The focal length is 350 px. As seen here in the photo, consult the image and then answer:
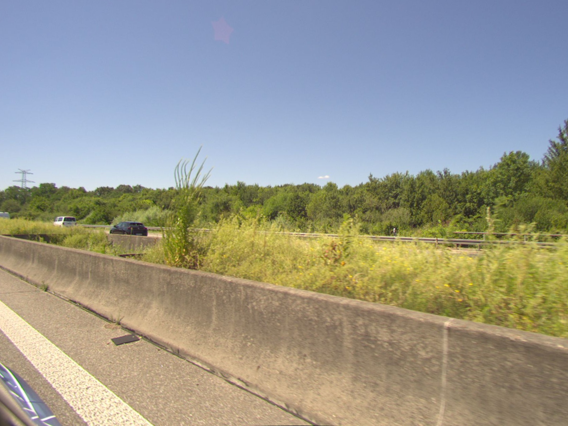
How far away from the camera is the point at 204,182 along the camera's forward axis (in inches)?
183

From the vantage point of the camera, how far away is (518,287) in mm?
2756

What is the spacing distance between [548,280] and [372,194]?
150ft

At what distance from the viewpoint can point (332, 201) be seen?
51.4 meters

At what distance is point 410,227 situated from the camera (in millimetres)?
27531

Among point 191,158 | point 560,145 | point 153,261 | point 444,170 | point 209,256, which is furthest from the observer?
point 444,170

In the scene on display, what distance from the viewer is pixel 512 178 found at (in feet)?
116

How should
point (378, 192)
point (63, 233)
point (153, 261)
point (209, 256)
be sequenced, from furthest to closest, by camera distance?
point (378, 192) > point (63, 233) > point (153, 261) > point (209, 256)

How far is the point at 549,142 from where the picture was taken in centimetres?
3227

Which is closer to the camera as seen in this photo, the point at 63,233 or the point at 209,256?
the point at 209,256

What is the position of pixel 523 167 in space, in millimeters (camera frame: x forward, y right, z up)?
(36653, 25579, 4690)

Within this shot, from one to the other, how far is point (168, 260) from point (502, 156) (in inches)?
1528

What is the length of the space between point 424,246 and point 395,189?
1729 inches

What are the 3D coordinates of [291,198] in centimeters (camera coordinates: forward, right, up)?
(6247, 146, 246)

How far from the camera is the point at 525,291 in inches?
89.3

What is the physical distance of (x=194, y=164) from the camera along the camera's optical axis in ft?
15.0

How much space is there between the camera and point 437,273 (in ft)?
9.98

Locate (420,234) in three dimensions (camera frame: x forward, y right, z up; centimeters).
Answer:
(415, 163, -25)

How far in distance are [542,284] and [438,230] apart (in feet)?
75.9

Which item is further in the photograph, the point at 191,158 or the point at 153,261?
the point at 153,261

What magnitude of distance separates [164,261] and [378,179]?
39426 mm

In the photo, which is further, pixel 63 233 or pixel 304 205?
pixel 304 205

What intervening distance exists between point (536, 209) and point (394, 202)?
73.1 feet
